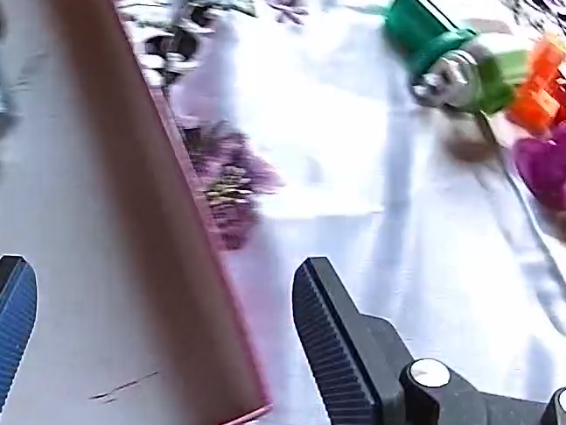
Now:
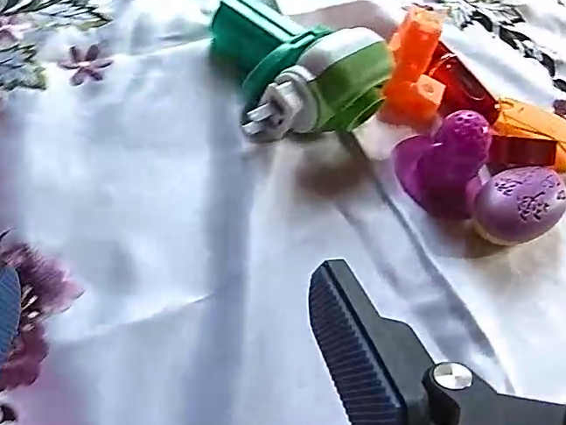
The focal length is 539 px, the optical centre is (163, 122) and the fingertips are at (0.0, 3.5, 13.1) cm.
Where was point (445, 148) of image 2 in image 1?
[558, 148]
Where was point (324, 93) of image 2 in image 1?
[481, 76]
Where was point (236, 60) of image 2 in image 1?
[403, 38]
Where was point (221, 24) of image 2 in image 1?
[398, 6]
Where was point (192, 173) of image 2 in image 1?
[371, 115]
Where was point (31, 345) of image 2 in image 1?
[243, 215]
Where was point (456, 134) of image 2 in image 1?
out of view
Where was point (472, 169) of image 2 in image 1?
out of view
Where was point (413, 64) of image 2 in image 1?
[539, 77]
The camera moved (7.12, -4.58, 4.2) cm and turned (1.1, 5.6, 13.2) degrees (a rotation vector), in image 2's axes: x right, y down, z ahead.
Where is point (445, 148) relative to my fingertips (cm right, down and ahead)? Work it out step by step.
Same point in image 1: (558, 148)
Lens distortion: too large to triangulate
Depth ~ 24.6 cm
Right of the camera ~ 14.3 cm
Down from the camera ~ 1.3 cm
From the fingertips = (right, down, depth) - fingertips = (14.3, 1.3, 24.6) - (0.0, 3.5, 13.1) = (14.3, -2.2, 11.5) cm
Between the fingers? no
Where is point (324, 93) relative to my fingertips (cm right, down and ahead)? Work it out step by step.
Same point in image 1: (481, 76)
Lens distortion: too large to triangulate
Depth ~ 25.0 cm
Right of the camera ~ 7.7 cm
Down from the camera ~ -1.4 cm
From the fingertips = (right, down, depth) - fingertips = (7.7, -1.4, 25.0) - (0.0, 3.5, 13.1) = (7.7, -4.9, 11.9) cm
Between the fingers? no
